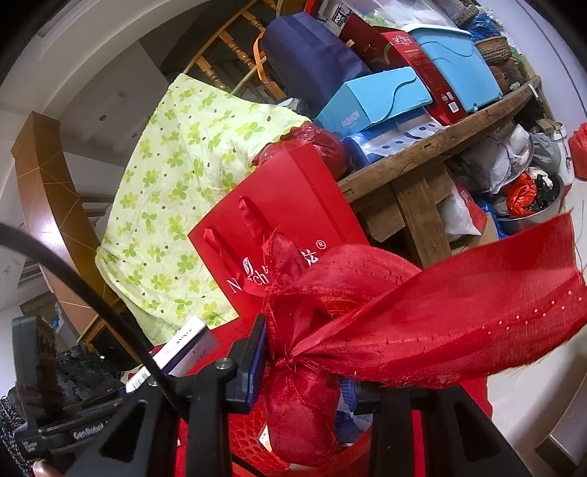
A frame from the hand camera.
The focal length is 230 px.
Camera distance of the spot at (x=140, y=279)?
1.105 m
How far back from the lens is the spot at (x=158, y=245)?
1.134 m
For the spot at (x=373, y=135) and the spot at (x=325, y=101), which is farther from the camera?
the spot at (x=325, y=101)
